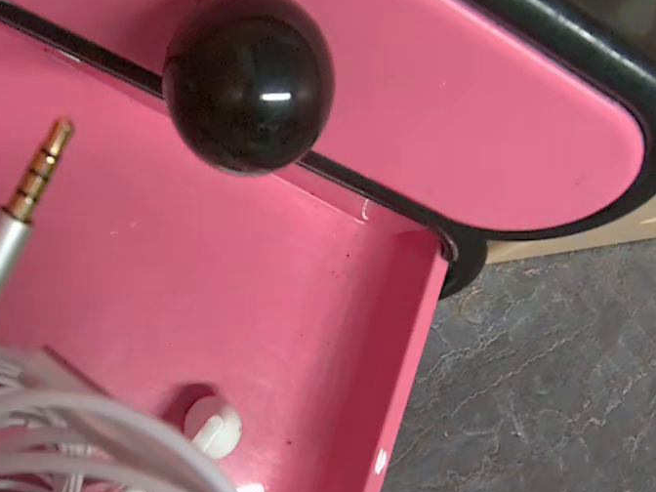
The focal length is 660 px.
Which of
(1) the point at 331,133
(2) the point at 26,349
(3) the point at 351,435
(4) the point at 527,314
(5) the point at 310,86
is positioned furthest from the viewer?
(4) the point at 527,314

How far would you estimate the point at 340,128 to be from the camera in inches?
5.66

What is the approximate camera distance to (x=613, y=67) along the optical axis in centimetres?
12.4

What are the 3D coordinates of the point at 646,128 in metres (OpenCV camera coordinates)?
(0.062, -0.022, 0.135)

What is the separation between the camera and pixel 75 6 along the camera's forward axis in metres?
0.123

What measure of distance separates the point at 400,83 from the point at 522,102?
2.3cm

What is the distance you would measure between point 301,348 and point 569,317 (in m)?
0.230

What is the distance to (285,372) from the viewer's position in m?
0.205

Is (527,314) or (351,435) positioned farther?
(527,314)

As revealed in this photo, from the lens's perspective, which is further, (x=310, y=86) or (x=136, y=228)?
(x=136, y=228)

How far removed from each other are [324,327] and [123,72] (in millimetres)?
103

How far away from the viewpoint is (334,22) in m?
0.118

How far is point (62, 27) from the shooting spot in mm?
129

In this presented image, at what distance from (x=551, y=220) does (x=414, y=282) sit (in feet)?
0.155

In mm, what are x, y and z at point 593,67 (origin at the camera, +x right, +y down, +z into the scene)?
(47, -30, 123)

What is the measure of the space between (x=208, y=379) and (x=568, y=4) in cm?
13.2

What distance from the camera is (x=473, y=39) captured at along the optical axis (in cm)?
11.7

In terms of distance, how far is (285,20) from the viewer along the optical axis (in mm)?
111

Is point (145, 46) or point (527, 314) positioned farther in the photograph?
point (527, 314)

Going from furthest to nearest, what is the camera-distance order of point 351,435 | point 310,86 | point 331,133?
point 351,435, point 331,133, point 310,86

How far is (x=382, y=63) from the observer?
0.125 m

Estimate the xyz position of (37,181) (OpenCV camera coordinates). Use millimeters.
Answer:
(-63, -13, 138)

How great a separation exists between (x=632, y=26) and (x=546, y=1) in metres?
0.023
